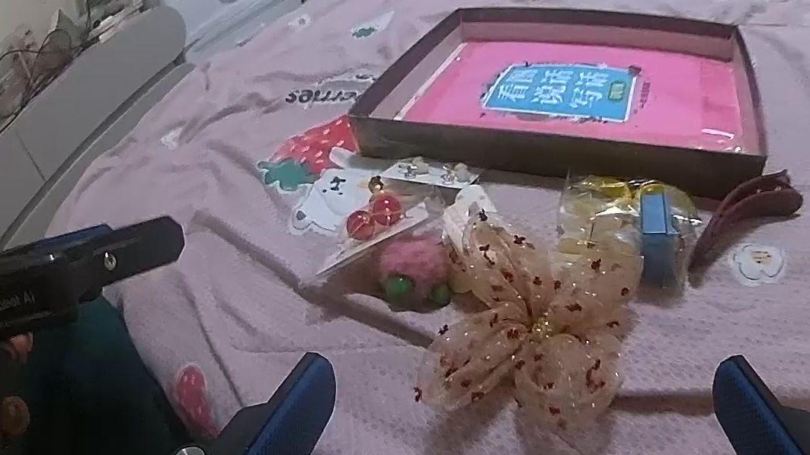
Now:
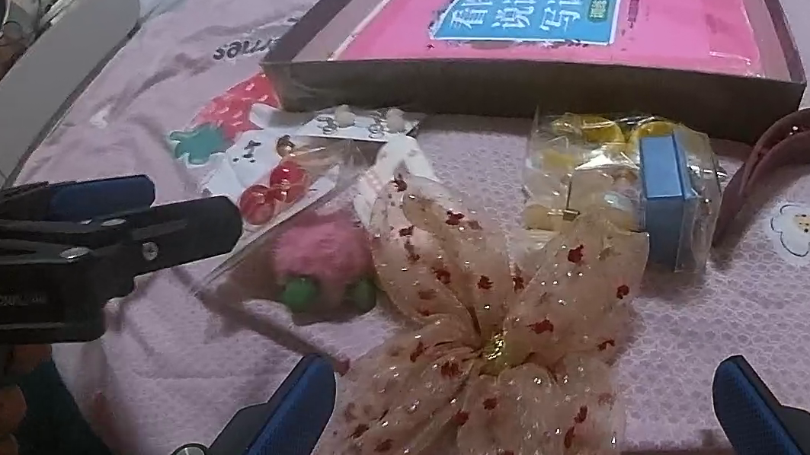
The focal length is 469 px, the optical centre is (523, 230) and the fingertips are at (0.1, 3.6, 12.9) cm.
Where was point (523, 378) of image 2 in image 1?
[559, 342]
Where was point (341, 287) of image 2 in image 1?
[429, 286]
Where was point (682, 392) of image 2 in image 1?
[663, 363]
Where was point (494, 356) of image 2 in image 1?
[540, 330]
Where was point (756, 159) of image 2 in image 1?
[722, 211]
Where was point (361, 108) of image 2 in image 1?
[433, 160]
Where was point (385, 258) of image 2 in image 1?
[472, 262]
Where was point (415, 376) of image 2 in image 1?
[489, 338]
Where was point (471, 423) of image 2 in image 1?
[525, 368]
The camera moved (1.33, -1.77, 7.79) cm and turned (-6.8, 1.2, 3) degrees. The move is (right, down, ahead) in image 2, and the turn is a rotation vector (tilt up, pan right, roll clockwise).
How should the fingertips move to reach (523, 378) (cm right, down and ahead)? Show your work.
Match in image 1: (559, 342)
Lens distortion: small
With the camera's turn undone = (559, 342) rotated by (6.8, -1.2, -3) degrees = (553, 283)
Parallax in y = 283 - 378 = -95 px
Pixels from centre = 283 - 230 = 53 px
Depth = (focal length · move down - pixels from centre · move ahead) / parallax = (469 · (-1.77) - 53 · 7.79) / (-95) = (-830.13 - 412.87) / (-95) = -1243 / (-95) = 13.1 cm
Right of the camera ≈ 0.0 cm
Down from the camera ≈ 4.3 cm
Offset = (right, down, depth) - fingertips = (0.0, 4.3, 13.1) - (0.1, 3.6, 12.9) = (-0.1, 0.7, 0.2) cm
Between the fingers? yes
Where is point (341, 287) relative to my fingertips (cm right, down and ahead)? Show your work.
Match in image 1: (429, 286)
Lens distortion: too large to triangulate
Estimated depth ≈ 16.3 cm
Right of the camera ≈ -6.7 cm
Down from the camera ≈ 2.1 cm
Offset = (right, down, depth) - fingertips = (-6.7, 2.1, 16.3) - (0.1, 3.6, 12.9) = (-6.8, -1.5, 3.4) cm
Between the fingers? no
